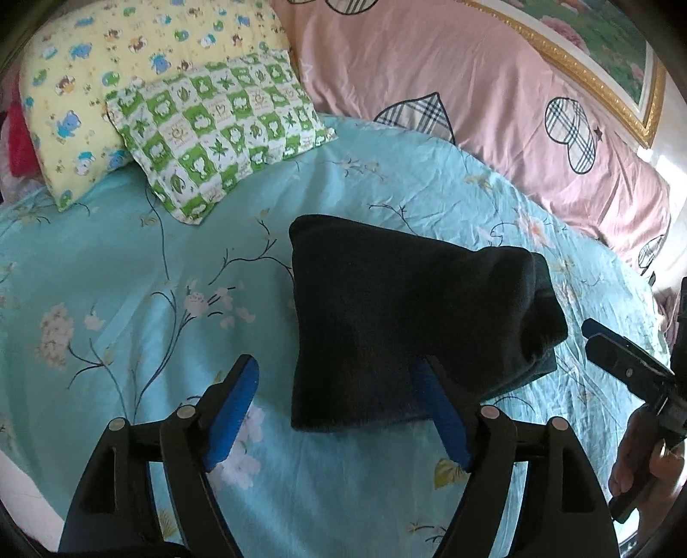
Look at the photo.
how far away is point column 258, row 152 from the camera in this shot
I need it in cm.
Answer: The camera is 34.3 centimeters from point column 258, row 152.
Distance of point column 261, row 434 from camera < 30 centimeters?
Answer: Yes
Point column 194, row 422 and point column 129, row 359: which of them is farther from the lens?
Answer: Point column 129, row 359, by depth.
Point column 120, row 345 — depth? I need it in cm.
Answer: 15.8 centimeters.
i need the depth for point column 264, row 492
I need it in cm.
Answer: I'd estimate 12.3 centimeters.
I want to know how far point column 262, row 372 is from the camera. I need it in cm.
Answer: Point column 262, row 372 sits about 17.8 centimeters away.
